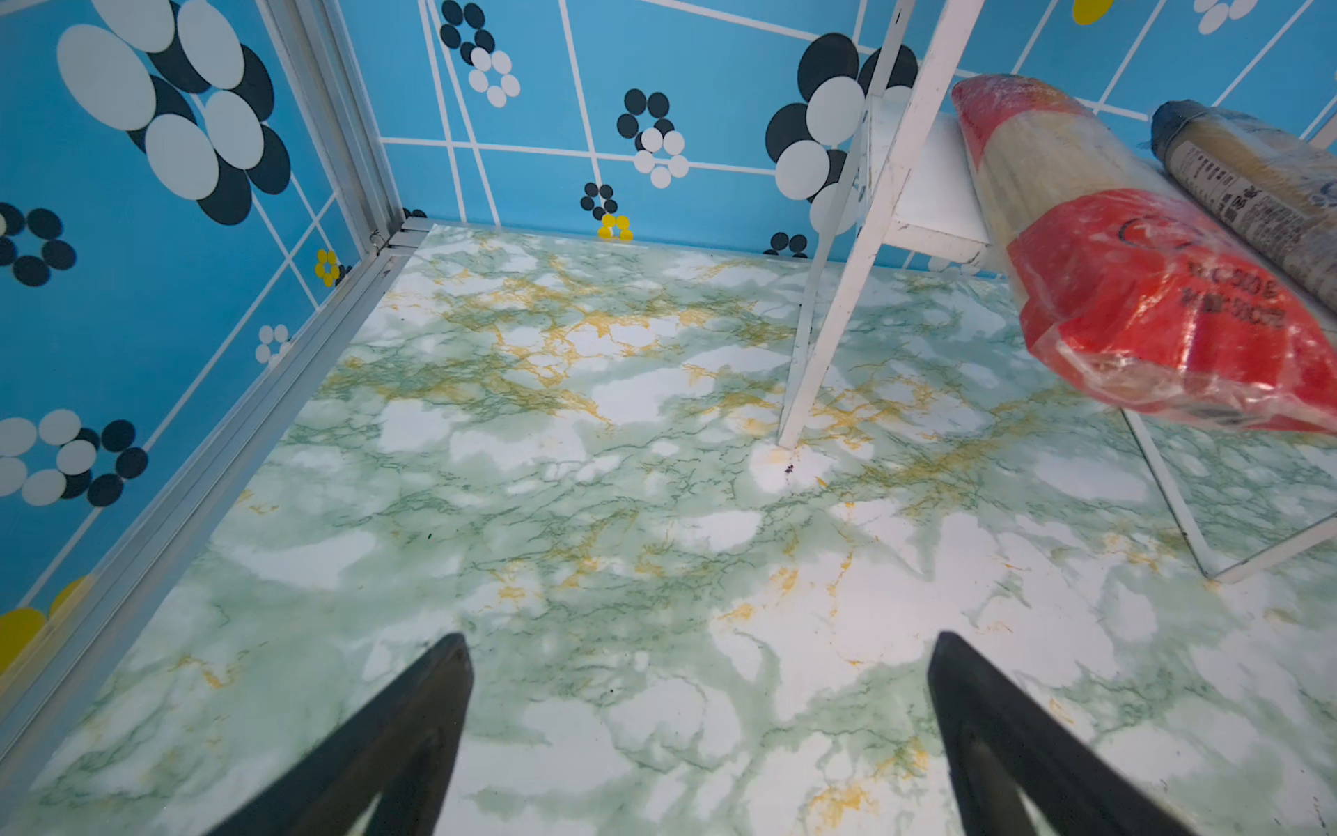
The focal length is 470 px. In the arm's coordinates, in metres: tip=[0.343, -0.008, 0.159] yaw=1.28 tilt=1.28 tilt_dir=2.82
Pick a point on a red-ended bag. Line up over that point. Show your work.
Red-ended bag: pixel (1163, 320)
Spot straight below the gripper: (654, 794)
Error right in the picture ≈ 0.133 m
Error up in the picture ≈ 0.076 m
Picture right, in the arm's axes = (cos(yaw), sin(yaw)) = (cos(1.28), sin(1.28)) = (0.287, 0.958)
Picture up, in the arm's axes = (-sin(yaw), cos(yaw)) = (-0.958, 0.287)
Move = error right × picture right + error up × picture up = 0.133 × (0.287, 0.958) + 0.076 × (-0.958, 0.287) = (-0.035, 0.149) m
Target = tip + move = (0.343, -0.008) + (-0.035, 0.149) = (0.308, 0.141) m
Distance to move = √((-0.035)² + 0.149²) = 0.153 m
Already lined up (within 0.02 m)? 0.153 ≥ 0.02, so no
